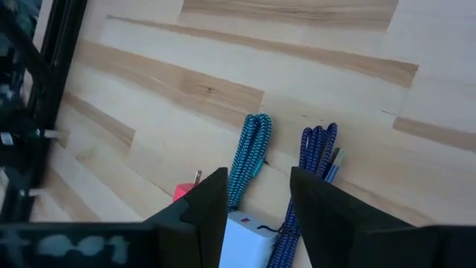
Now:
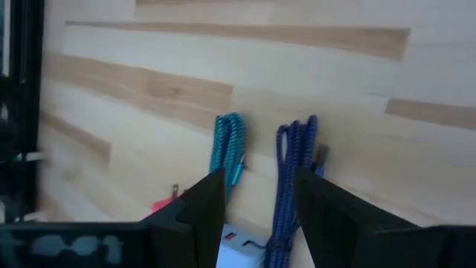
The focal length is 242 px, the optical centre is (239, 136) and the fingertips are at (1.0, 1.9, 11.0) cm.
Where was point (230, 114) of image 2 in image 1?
[260, 114]
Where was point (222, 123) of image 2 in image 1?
[252, 121]
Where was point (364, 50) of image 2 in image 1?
[379, 77]
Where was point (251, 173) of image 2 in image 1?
[270, 167]
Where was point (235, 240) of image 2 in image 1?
[250, 224]
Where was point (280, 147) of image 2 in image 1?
[304, 145]
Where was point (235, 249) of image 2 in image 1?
[251, 229]
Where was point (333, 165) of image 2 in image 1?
[345, 167]
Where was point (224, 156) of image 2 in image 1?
[250, 149]
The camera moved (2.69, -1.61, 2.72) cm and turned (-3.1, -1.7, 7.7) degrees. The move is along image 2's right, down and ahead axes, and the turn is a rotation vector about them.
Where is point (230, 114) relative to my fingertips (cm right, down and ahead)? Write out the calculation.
Same point in image 1: (260, 114)
Lens distortion: small
Without the rotation = (260, 114) rotated by (3.1, 1.7, -7.7) degrees = (263, 98)
Shift in x = 263 − 230 = 33 px
Pixels from centre = 263 − 239 = 24 px
Depth = (focal length × move right − pixels from centre × move ahead) / shift = (242 × 2.69 − 24 × 2.72) / 33 = (650.98 − 65.28) / 33 = 585.7 / 33 = 17.7 cm
Right of the camera = (x − centre x) × depth / focal length = (230 − 239) × 17.7 / 242 = -0.7 cm
Down from the camera = (y − centre y) × depth / focal length = (114 − 136) × 17.7 / 242 = -1.6 cm
Offset = (right, down, depth) − fingertips = (-0.7, -1.6, 17.7) − (1.0, 1.9, 11.0) = (-1.7, -3.5, 6.7) cm
Would the fingertips close on that exact spot? no
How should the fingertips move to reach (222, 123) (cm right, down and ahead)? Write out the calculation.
Same point in image 1: (252, 121)
Lens distortion: small
Without the rotation = (252, 121) rotated by (3.1, 1.7, -7.7) degrees = (256, 106)
Shift in x = 256 − 222 = 34 px
Pixels from centre = 256 − 239 = 17 px
Depth = (focal length × move right − pixels from centre × move ahead) / shift = (242 × 2.69 − 17 × 2.72) / 34 = (650.98 − 46.24) / 34 = 604.74 / 34 = 17.8 cm
Right of the camera = (x − centre x) × depth / focal length = (222 − 239) × 17.8 / 242 = -1.3 cm
Down from the camera = (y − centre y) × depth / focal length = (123 − 136) × 17.8 / 242 = -1.0 cm
Offset = (right, down, depth) − fingertips = (-1.3, -1.0, 17.8) − (1.0, 1.9, 11.0) = (-2.3, -2.9, 6.8) cm
Would the fingertips close on that exact spot? no
